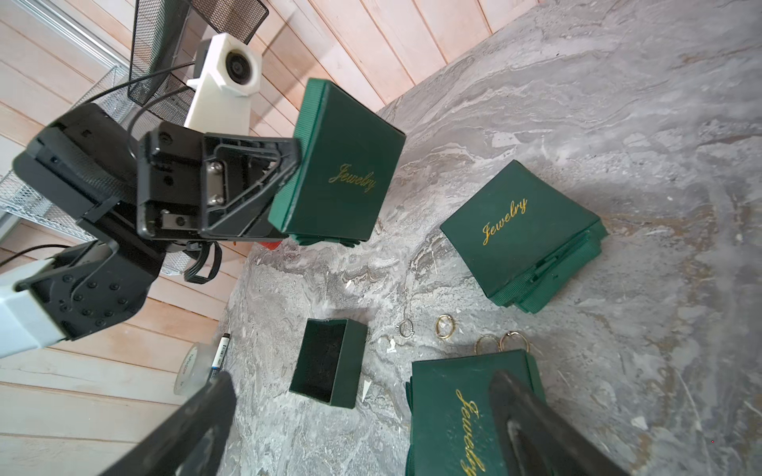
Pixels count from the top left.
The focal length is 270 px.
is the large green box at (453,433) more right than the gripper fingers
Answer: yep
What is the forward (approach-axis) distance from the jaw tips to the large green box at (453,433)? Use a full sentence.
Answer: Along the tool axis, the large green box at (453,433) sits beyond the tool tip by 0.038 m.
